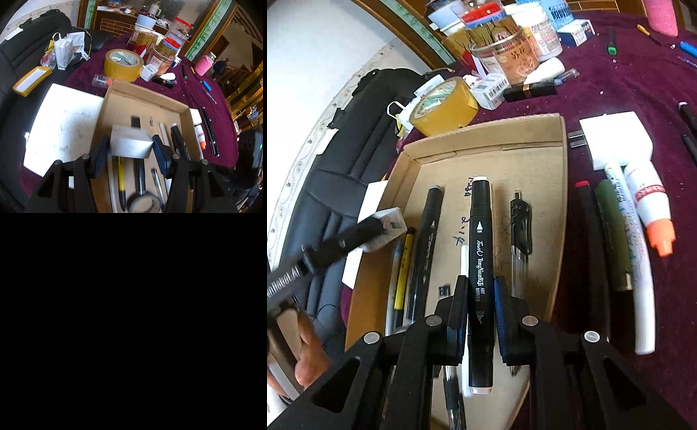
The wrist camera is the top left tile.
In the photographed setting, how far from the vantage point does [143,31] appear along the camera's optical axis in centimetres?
26.9

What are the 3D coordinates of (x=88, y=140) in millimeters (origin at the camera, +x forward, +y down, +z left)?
(163, 54, 75)

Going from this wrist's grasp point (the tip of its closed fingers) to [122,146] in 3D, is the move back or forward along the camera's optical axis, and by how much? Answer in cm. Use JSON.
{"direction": "back", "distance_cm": 2.6}

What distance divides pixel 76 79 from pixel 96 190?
0.804 feet

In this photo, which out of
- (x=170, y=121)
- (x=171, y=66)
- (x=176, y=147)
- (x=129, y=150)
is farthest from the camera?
(x=171, y=66)

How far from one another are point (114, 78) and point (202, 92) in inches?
17.29

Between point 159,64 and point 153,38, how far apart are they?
0.10 m

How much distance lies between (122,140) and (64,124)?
0.420 feet

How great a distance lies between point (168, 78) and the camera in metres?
0.32

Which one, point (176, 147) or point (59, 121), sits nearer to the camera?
point (59, 121)

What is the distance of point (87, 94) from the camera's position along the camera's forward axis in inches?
7.97

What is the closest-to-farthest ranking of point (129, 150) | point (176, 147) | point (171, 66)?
point (129, 150), point (176, 147), point (171, 66)

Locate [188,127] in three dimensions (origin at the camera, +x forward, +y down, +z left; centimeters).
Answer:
(22.4, 4.3, -14.4)

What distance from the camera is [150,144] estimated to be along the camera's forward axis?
109 millimetres

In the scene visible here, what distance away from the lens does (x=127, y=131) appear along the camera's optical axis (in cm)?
12.3

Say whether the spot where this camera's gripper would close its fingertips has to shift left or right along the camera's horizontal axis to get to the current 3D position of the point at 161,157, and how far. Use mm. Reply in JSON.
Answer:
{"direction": "right", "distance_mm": 28}

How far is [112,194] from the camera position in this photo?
0.12 meters

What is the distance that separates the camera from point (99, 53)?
30.3 centimetres

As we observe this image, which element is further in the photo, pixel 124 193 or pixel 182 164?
pixel 124 193

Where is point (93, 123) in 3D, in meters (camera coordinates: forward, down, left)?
(0.182, 0.024, 0.070)

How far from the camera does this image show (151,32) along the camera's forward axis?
0.28 m

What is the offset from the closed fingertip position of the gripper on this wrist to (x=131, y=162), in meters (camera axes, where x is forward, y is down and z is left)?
(0.029, 0.058, -0.001)

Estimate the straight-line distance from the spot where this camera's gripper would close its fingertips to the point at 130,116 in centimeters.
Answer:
8.0

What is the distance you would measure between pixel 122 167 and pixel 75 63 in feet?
2.78

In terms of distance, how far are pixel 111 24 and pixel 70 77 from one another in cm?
115.0

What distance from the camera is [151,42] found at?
27.9cm
